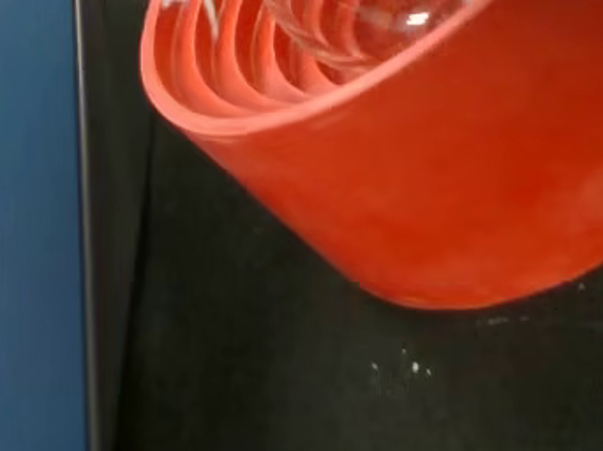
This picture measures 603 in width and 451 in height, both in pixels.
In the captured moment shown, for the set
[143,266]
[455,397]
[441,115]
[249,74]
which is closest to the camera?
[441,115]

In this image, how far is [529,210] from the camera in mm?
152

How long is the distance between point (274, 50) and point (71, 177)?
4.9 centimetres

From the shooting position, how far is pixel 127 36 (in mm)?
261

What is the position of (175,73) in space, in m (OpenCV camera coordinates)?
(-0.021, -0.026, 0.181)

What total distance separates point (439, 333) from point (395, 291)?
0.42 inches

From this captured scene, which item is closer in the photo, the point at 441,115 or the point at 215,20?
the point at 441,115

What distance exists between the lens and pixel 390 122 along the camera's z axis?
141mm

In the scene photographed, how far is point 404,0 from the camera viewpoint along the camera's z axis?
169 mm

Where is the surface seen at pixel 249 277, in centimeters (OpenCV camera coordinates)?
(-1.0, 1.0, 20.9)

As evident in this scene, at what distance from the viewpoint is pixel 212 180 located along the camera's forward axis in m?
0.236

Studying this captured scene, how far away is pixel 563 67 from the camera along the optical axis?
0.455 ft

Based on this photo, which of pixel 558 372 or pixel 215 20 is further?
pixel 215 20

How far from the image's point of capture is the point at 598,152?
14.7cm

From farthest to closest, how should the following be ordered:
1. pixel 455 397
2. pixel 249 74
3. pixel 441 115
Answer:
1. pixel 249 74
2. pixel 455 397
3. pixel 441 115

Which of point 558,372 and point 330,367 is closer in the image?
point 558,372

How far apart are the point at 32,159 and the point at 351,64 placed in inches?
2.58

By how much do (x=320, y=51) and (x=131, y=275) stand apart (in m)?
0.074

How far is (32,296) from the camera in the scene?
182 mm

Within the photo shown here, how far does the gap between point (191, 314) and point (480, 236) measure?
0.076 meters

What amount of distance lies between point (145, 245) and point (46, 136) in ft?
0.137

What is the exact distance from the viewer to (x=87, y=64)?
0.229 metres

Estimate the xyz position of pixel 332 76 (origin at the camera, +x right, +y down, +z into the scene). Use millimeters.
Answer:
(5, -24, 174)
